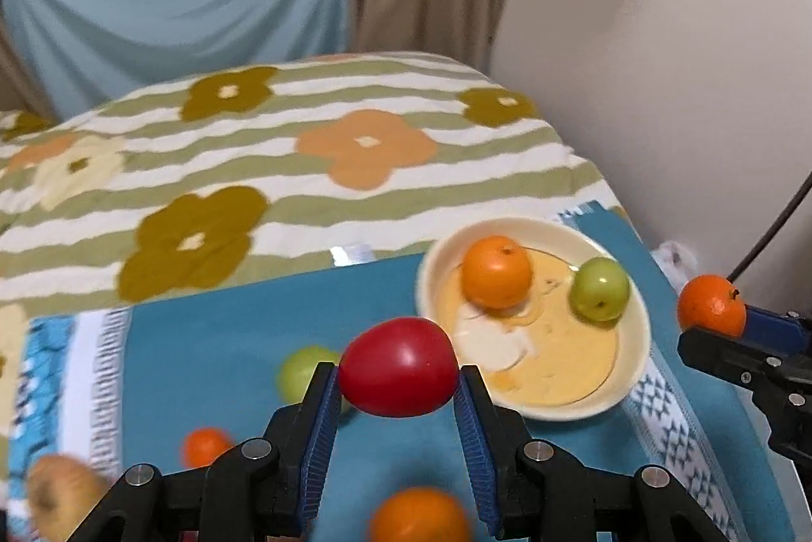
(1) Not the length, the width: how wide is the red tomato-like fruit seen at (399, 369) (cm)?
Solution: 3.5 centimeters.
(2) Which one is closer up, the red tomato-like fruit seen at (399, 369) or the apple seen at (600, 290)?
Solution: The red tomato-like fruit.
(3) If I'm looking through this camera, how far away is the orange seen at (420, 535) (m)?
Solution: 0.177 meters.
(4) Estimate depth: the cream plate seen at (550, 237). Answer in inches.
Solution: 14.3 inches.
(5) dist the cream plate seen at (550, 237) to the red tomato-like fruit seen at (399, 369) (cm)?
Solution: 30.2 centimeters.
